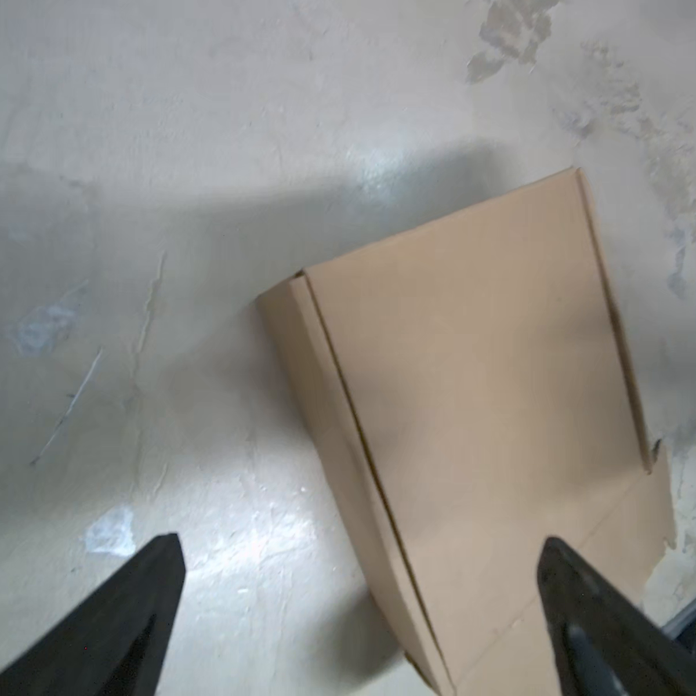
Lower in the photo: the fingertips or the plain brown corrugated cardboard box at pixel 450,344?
the fingertips
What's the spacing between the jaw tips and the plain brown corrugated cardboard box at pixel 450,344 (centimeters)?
7.7
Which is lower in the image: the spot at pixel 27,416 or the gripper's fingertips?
the gripper's fingertips
